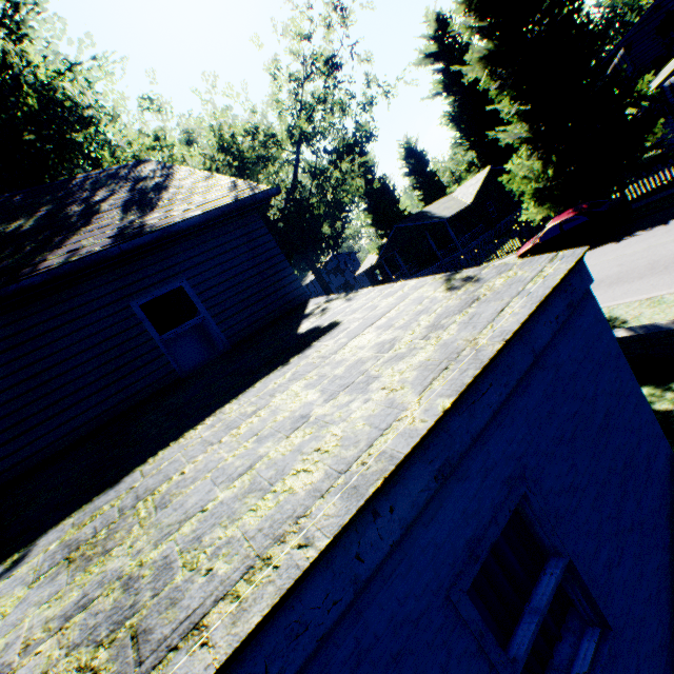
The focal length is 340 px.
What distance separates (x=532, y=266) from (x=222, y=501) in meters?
3.46

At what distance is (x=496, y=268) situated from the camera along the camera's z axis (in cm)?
387

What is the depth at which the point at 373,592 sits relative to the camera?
5.72ft

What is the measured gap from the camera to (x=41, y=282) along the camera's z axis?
4980 millimetres

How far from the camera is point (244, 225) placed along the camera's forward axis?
7.10 meters

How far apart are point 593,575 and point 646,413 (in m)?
1.88

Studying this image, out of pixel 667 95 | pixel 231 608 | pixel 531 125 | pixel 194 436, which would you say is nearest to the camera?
pixel 231 608

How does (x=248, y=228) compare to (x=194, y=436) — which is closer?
(x=194, y=436)

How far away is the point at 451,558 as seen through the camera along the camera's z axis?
2018mm

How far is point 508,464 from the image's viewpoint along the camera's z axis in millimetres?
2396

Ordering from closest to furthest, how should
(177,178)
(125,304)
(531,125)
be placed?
(125,304), (177,178), (531,125)

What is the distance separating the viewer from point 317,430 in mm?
2416

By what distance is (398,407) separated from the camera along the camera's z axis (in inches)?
87.7

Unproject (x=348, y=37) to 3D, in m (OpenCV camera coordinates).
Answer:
(0.45, -12.12, 13.63)

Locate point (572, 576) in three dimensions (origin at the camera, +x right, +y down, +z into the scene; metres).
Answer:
(1.80, 1.84, 2.58)

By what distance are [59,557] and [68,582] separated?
45 cm

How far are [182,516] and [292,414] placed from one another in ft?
3.38

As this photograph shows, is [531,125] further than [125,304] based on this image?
Yes

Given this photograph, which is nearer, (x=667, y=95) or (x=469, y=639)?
(x=469, y=639)

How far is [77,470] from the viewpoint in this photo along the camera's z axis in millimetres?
3992

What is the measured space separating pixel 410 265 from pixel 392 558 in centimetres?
4277

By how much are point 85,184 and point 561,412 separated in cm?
1205

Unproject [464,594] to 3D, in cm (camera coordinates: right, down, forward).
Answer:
(76, 154, 201)
